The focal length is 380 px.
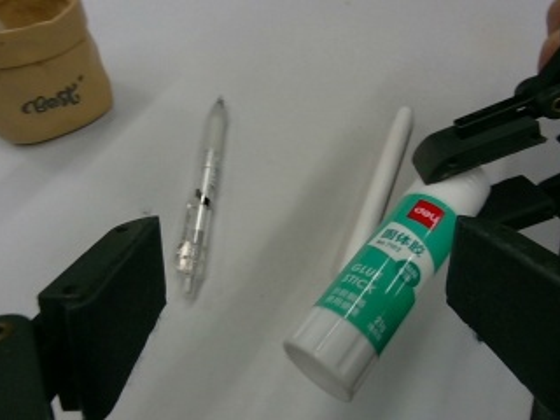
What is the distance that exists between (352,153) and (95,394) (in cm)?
22.8

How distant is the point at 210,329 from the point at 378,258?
111 mm

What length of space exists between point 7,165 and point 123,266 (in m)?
0.220

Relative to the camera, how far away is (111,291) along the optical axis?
0.072 metres

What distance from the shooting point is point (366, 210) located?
0.234 meters

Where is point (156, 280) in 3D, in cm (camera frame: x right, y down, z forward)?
(-3.0, 1.7, 9.2)

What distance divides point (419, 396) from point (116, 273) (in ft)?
0.559

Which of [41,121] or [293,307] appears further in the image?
[41,121]

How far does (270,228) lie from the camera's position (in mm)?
230

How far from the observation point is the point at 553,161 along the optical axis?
27.5cm

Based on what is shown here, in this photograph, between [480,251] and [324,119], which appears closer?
[480,251]

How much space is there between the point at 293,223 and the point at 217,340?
81 mm

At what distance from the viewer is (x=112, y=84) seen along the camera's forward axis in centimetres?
28.4

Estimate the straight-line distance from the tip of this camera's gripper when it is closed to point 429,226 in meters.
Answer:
0.043

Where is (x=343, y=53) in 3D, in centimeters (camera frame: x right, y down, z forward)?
(5.5, -13.4, 32.5)

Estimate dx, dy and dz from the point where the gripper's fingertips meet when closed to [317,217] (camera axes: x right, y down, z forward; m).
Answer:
(0.015, -0.003, 0.123)

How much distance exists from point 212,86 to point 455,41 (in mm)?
227

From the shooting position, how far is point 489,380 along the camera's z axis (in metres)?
0.193

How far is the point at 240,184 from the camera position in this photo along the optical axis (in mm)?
245

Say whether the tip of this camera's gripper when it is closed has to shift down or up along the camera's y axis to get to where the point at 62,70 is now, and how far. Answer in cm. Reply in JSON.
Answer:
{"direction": "up", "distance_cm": 8.8}

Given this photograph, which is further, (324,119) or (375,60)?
(375,60)

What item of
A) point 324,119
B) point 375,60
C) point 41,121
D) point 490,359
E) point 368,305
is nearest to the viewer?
point 368,305

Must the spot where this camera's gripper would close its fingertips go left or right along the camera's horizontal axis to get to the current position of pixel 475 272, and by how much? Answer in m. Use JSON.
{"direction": "right", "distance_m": 0.037}

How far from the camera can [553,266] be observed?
0.071 m

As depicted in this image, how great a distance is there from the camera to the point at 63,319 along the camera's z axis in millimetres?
63

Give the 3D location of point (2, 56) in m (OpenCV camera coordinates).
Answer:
(-0.144, -0.080, 0.194)

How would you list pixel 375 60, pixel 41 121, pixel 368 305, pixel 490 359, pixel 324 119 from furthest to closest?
pixel 375 60
pixel 324 119
pixel 41 121
pixel 490 359
pixel 368 305
